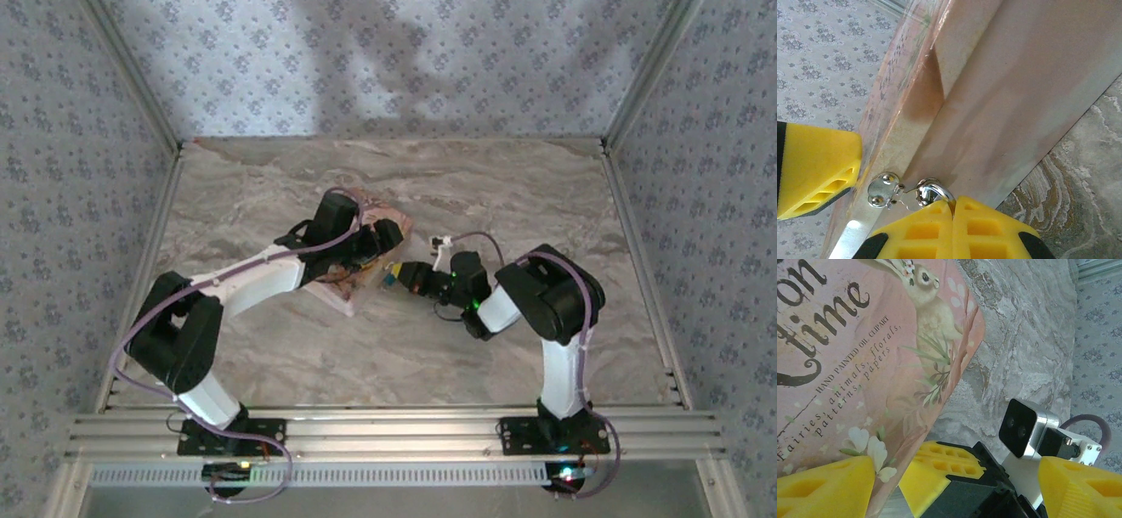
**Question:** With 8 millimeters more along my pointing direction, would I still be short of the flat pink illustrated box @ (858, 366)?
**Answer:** Yes

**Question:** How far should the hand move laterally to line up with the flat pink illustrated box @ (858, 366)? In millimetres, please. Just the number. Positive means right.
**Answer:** -43

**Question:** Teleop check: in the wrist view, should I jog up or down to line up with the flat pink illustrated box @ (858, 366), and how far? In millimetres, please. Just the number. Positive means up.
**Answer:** +40

